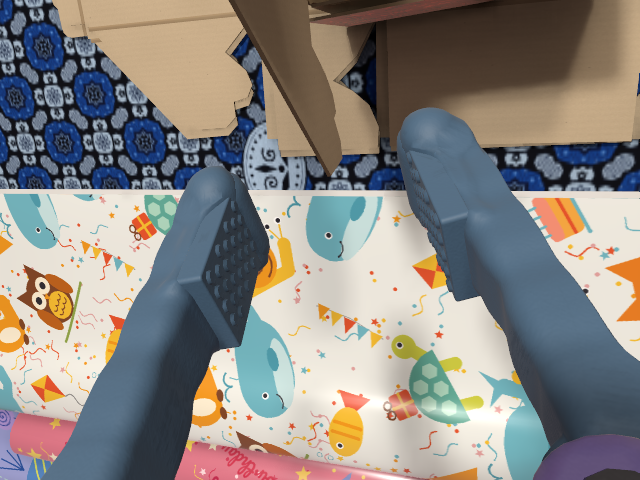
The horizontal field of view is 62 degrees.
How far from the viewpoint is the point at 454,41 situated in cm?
26.9

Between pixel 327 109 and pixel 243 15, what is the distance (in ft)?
0.25

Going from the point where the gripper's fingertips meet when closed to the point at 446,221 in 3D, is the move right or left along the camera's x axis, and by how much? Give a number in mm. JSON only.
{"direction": "right", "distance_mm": 21}

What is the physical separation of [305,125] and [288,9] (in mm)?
45

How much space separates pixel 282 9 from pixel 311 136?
4.2 centimetres

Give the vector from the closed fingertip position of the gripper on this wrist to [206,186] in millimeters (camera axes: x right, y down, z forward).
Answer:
(-29, 0, -10)

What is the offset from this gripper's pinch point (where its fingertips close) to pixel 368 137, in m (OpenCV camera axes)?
(0.025, -0.045, 0.163)

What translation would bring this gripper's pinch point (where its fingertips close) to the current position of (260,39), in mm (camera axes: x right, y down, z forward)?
(-17, -39, -1)

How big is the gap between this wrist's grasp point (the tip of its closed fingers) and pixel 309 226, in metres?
0.20

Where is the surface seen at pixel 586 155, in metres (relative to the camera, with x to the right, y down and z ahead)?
(0.137, -0.044, 0.272)

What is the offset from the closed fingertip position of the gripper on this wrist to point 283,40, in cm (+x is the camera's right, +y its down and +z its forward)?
(-1.3, -4.7, 2.2)

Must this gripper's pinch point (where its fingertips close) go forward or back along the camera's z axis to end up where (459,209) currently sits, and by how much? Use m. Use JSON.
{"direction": "back", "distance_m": 0.039}

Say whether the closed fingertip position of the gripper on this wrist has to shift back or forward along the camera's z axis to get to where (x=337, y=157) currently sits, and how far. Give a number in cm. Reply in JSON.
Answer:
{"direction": "forward", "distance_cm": 6.0}

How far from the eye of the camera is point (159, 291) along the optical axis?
105 millimetres

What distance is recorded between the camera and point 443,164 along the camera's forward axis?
10.9 centimetres

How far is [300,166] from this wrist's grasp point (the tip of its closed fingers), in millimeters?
188

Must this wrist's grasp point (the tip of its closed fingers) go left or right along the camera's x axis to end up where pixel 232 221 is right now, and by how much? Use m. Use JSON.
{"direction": "left", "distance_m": 0.023}

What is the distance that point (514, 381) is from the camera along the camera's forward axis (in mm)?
316

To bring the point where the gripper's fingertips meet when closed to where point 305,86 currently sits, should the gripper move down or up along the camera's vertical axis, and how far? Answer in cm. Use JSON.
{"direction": "up", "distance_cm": 3.7}

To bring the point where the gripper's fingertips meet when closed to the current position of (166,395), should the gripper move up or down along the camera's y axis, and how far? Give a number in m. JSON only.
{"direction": "down", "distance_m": 0.040}
